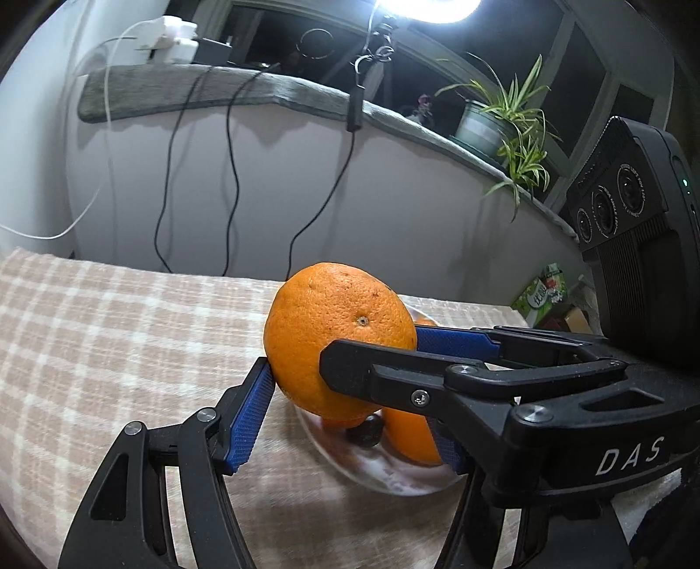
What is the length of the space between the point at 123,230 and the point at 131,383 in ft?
1.12

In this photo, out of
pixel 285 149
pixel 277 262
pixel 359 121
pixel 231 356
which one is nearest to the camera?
pixel 231 356

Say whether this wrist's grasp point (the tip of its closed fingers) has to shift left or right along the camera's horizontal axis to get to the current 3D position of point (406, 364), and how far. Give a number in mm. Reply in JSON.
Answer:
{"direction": "right", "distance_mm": 19}

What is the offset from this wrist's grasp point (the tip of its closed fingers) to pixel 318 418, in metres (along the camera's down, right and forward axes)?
(0.047, -0.017, 0.029)

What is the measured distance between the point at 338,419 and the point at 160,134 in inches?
15.83

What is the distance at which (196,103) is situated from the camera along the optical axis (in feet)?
0.81

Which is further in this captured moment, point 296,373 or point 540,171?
point 540,171

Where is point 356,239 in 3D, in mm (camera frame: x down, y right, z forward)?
(-93, 22, 481)

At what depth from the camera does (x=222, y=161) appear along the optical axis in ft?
1.06

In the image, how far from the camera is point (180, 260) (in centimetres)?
41.5

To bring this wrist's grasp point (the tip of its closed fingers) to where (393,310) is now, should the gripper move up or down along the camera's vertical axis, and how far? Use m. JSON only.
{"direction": "up", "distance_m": 0.026}

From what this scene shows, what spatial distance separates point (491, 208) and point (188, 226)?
58.3 centimetres

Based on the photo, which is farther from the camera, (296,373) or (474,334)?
(474,334)

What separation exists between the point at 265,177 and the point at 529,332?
0.38 metres

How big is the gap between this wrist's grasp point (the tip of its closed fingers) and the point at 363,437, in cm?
6.8

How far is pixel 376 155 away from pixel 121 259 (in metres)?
0.48

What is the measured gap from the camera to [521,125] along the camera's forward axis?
37.8 cm

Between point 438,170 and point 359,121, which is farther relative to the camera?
point 438,170

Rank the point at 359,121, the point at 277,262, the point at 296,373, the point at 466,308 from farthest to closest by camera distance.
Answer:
1. the point at 277,262
2. the point at 466,308
3. the point at 359,121
4. the point at 296,373

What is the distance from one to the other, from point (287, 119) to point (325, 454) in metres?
0.37

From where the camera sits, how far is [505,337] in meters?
0.12

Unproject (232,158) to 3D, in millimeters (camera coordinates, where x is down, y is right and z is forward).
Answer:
(-184, -157, 320)

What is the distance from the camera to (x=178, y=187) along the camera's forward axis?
1.071 ft

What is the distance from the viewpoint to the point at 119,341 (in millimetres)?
155

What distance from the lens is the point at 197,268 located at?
43.5 centimetres

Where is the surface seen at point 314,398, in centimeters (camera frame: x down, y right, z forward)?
(4.3, -1.2, 10.0)

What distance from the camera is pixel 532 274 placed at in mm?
709
